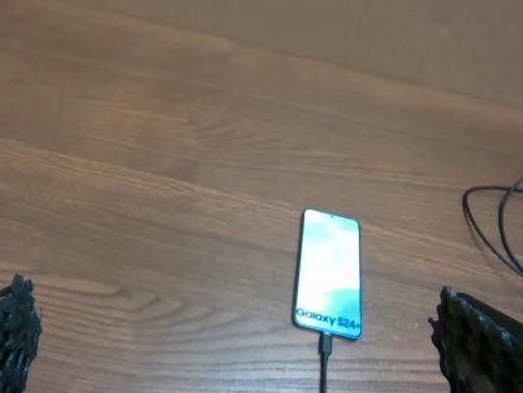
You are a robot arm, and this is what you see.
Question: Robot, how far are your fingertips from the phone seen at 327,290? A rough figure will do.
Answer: 0.41 m

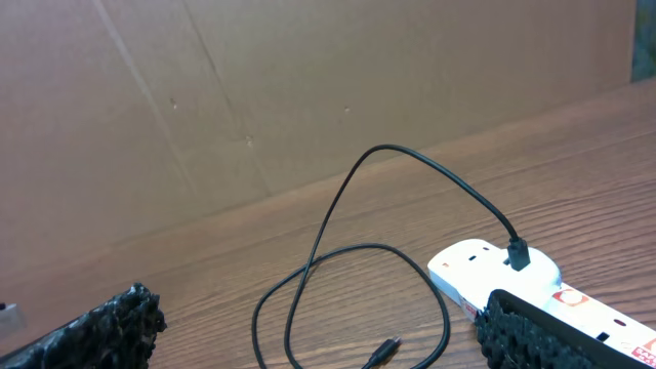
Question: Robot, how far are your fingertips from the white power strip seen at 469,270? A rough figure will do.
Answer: 0.23 m

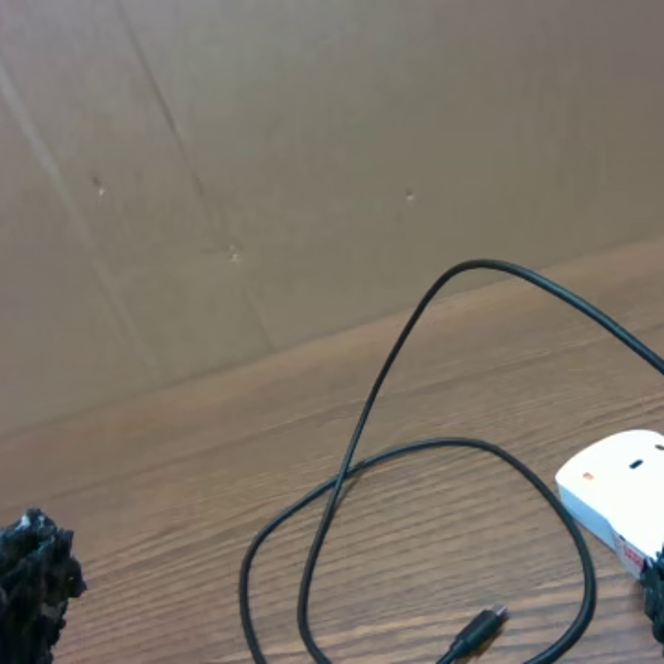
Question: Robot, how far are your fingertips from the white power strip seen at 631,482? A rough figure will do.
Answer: 0.24 m

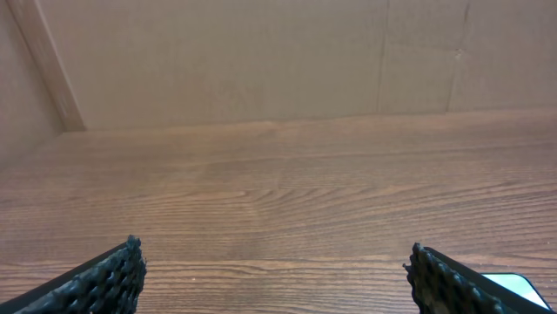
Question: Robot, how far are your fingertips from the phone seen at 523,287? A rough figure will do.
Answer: 0.19 m

